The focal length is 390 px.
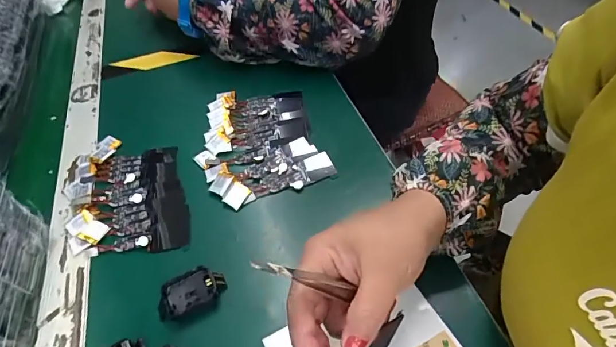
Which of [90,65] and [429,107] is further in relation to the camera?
[429,107]

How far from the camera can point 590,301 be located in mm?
206

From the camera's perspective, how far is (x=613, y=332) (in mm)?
194

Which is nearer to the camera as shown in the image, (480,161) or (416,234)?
(416,234)

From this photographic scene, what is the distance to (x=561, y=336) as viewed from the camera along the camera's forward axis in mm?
215

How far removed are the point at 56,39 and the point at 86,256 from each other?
0.53m

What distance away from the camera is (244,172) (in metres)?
0.41

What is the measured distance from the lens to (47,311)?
1.078 ft

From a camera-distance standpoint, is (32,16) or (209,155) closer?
(209,155)

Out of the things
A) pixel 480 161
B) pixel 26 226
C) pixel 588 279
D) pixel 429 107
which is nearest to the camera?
pixel 588 279

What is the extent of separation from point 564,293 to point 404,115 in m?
0.60

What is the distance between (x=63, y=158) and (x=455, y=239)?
0.42 metres

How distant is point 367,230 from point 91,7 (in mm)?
756

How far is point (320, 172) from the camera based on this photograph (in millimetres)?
398

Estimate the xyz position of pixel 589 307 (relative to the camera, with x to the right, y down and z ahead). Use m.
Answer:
(0.147, 0.070, 0.205)

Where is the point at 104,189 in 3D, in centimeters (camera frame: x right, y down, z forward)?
(-20.9, 1.7, 40.5)

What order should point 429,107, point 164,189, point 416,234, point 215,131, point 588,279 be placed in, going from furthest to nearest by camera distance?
point 429,107 → point 215,131 → point 164,189 → point 416,234 → point 588,279

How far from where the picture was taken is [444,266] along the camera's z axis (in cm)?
31.5

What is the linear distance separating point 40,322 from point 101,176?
154mm

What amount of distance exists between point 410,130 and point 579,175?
0.64 meters

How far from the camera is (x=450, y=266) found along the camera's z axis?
0.32 m

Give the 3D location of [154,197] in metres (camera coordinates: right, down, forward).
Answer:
(-0.152, 0.024, 0.389)

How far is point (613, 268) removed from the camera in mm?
202
